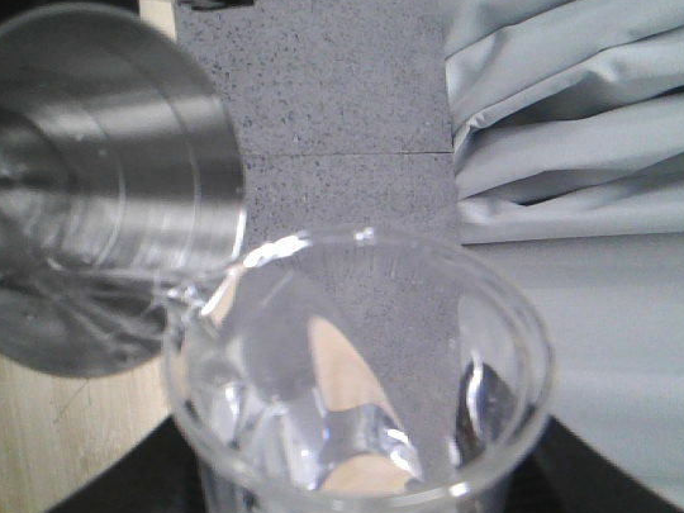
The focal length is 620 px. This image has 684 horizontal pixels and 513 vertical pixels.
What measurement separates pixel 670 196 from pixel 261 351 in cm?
44.7

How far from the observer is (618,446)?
52.4 centimetres

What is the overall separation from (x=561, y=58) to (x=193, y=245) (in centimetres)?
45.9

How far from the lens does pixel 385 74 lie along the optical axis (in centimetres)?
46.7

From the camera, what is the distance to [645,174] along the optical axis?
0.486m

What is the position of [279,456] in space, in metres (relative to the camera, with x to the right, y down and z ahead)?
(-0.012, 0.038, 0.120)

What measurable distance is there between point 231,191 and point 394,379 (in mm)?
51

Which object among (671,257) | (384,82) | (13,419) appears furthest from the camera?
(671,257)

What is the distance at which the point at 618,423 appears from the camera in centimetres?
51.7

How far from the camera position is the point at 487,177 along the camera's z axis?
21.48 inches

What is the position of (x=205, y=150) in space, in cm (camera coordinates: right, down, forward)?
(-2.1, -1.7, 9.8)

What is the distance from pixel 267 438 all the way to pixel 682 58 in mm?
440

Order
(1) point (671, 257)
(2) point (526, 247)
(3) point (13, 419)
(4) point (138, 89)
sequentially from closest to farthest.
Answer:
1. (4) point (138, 89)
2. (3) point (13, 419)
3. (1) point (671, 257)
4. (2) point (526, 247)

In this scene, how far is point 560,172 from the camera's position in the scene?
51.5 centimetres

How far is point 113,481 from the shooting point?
0.257 feet

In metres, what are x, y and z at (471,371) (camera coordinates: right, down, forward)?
(0.026, 0.023, 0.125)

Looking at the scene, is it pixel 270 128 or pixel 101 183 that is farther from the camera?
pixel 270 128

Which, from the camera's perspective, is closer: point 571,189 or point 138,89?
point 138,89

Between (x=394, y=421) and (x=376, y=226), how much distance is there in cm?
33.3

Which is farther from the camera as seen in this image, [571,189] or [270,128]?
[571,189]

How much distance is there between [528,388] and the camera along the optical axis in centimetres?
10.0

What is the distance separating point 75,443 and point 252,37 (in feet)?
0.746

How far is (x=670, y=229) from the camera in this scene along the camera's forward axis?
46.7cm
